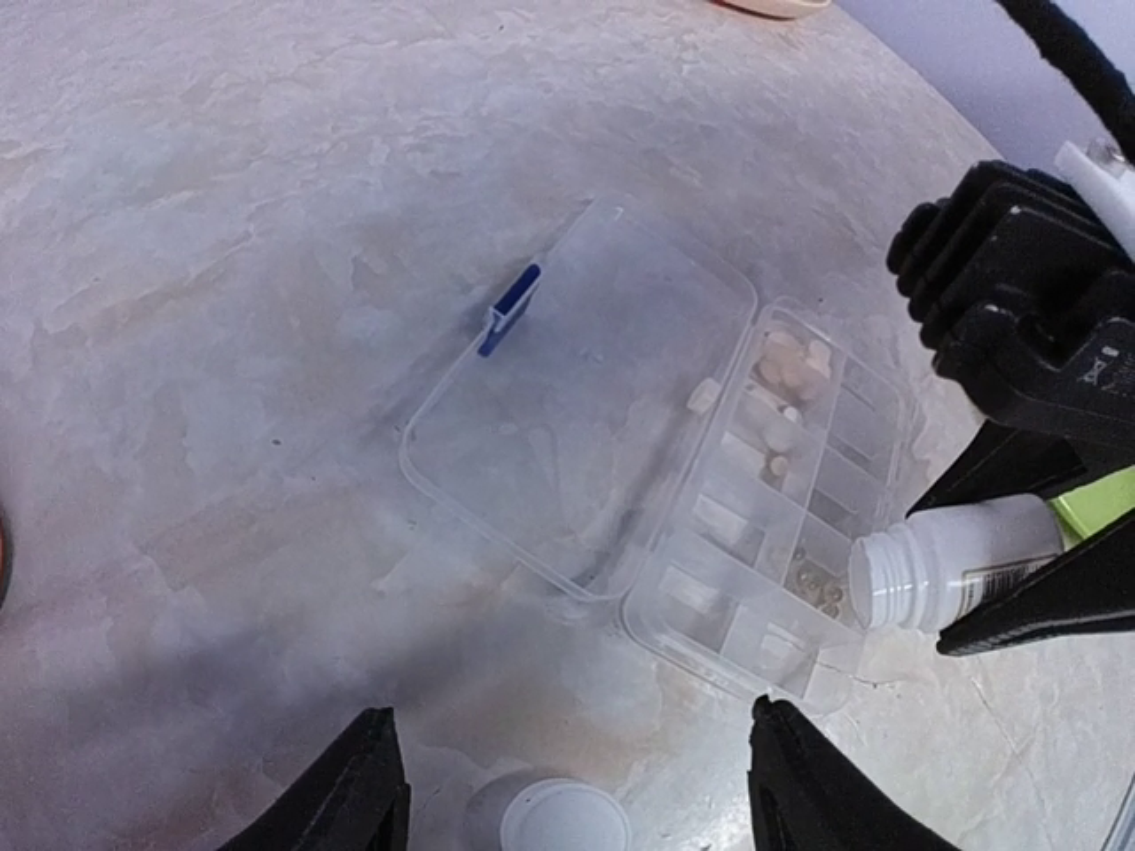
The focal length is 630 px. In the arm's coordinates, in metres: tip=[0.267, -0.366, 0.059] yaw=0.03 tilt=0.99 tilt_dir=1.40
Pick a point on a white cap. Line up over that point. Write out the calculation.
White cap: at (557, 814)
Where the gripper would land: (515, 738)
Offset right in the picture ≈ 0.010 m
Offset up in the picture ≈ -0.019 m
Picture right, in the arm's axes = (cos(yaw), sin(yaw)) = (cos(0.03), sin(0.03)) = (1.000, 0.030)
Picture up, in the arm's axes = (-sin(yaw), cos(yaw)) = (-0.030, 1.000)
Move = offset right × picture right + offset up × picture up = 0.010 × (1.000, 0.030) + (-0.019) × (-0.030, 1.000) = (0.011, -0.019) m
Target = tip + move = (0.267, -0.366) + (0.011, -0.019) = (0.278, -0.385) m
Distance to move = √(0.011² + (-0.019)²) = 0.022 m
Lined up already (within 0.02 m)? 0.022 ≥ 0.02, so no
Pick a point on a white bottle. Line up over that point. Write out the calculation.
White bottle: at (919, 575)
Where the gripper would land: (515, 738)
Offset right in the picture ≈ 0.089 m
Offset up in the picture ≈ 0.030 m
Picture right, in the arm's axes = (cos(yaw), sin(yaw)) = (cos(0.03), sin(0.03)) = (1.000, 0.030)
Picture up, in the arm's axes = (-sin(yaw), cos(yaw)) = (-0.030, 1.000)
Move = offset right × picture right + offset up × picture up = 0.089 × (1.000, 0.030) + 0.030 × (-0.030, 1.000) = (0.088, 0.033) m
Target = tip + move = (0.267, -0.366) + (0.088, 0.033) = (0.355, -0.333) m
Distance to move = √(0.088² + 0.033²) = 0.094 m
Lined up already (within 0.02 m)? 0.094 ≥ 0.02, so no
